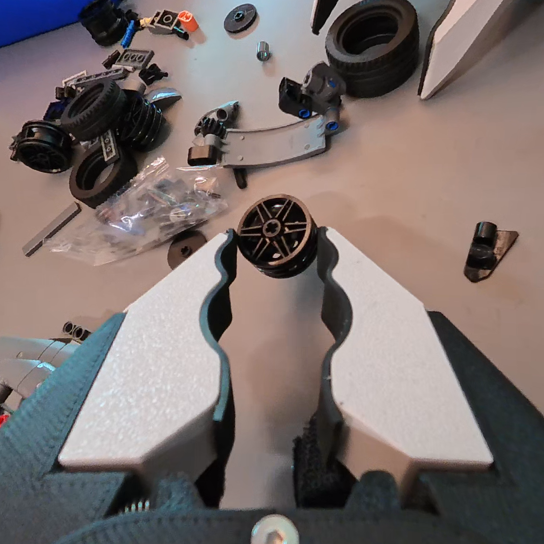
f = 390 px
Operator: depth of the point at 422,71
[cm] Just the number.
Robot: 17.5
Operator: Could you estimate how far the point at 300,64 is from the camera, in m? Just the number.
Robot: 0.225
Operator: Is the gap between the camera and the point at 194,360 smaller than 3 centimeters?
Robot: Nope.
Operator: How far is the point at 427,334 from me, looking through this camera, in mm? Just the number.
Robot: 86
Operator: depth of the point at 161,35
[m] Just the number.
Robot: 0.292
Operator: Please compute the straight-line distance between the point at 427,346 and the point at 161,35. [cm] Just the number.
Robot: 30.7
